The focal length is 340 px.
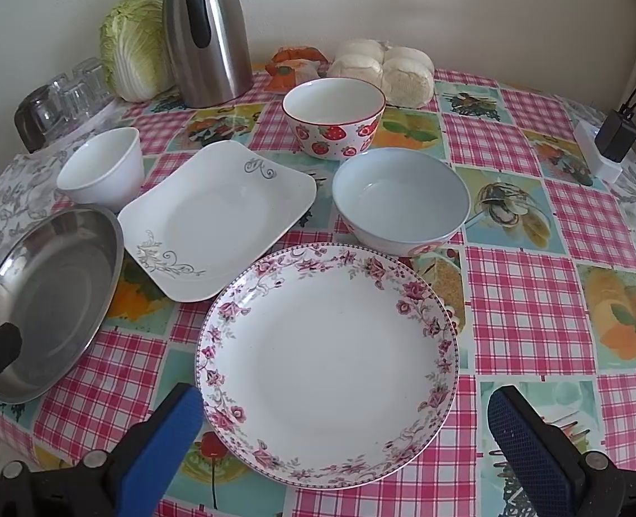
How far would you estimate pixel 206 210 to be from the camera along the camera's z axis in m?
0.34

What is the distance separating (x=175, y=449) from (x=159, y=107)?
1.959 feet

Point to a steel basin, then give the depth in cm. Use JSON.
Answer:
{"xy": [49, 300], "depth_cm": 29.4}

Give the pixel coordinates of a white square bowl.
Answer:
(102, 174)

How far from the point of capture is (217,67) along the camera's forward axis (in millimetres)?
451

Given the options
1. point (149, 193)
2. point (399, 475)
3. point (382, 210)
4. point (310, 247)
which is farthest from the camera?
point (149, 193)

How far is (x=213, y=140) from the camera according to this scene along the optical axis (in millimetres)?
423

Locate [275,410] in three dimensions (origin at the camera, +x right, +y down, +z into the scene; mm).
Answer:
(-31, 105, 221)

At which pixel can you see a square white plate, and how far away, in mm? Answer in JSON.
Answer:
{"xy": [219, 222], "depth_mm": 327}

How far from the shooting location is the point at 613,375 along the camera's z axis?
8.21 inches

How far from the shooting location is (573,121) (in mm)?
442

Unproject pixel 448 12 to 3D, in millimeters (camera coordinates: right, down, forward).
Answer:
(225, -458, 477)

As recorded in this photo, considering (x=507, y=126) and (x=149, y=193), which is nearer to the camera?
(x=149, y=193)

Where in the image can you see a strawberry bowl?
[334, 115]

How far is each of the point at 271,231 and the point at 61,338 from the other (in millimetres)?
240

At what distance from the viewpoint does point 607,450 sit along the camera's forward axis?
0.17m

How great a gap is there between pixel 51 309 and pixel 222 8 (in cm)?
44.7

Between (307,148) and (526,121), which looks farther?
(526,121)

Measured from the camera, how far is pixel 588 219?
31.5cm

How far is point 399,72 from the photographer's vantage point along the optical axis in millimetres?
402

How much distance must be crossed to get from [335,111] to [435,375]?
0.33 metres

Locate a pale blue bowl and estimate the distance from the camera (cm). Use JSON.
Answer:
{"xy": [401, 199], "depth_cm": 30.3}

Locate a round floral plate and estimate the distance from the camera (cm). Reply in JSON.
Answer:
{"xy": [328, 373], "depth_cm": 23.5}
